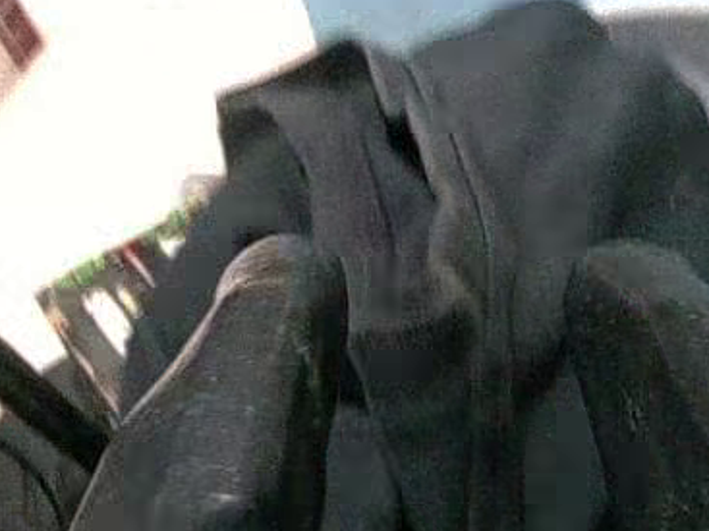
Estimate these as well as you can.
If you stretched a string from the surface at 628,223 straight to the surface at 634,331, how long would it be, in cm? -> 14.1cm
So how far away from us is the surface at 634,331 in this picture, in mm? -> 77mm
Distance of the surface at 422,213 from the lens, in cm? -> 20.4cm
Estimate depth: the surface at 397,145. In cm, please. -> 22.8cm
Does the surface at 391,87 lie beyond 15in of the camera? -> No
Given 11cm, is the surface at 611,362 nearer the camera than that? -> Yes
